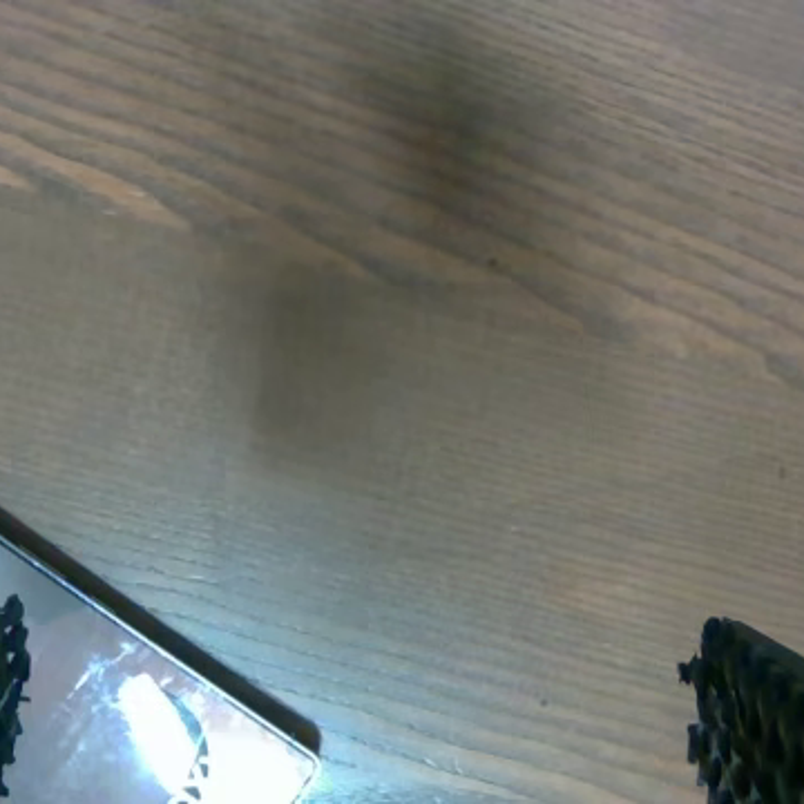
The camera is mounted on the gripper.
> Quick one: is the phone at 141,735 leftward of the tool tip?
Yes
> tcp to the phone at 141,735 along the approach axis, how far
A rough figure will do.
0.10 m forward.
